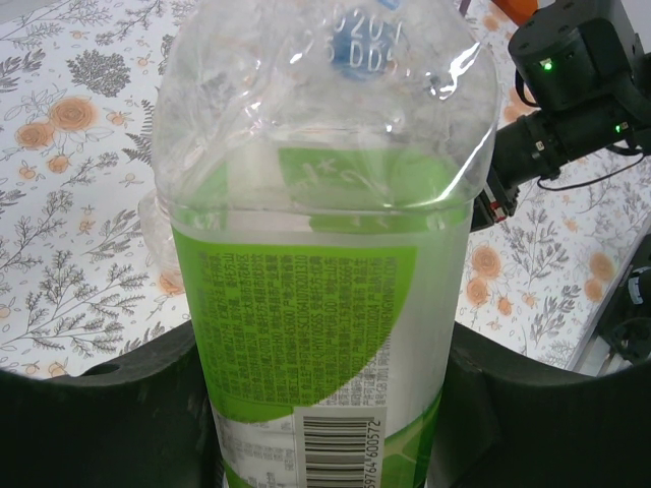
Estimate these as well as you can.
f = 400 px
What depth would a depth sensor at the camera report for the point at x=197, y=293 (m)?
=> 0.069 m
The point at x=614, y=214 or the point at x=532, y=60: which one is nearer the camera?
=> the point at x=532, y=60
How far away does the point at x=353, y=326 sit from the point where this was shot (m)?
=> 0.065 m
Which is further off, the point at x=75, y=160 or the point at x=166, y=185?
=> the point at x=75, y=160
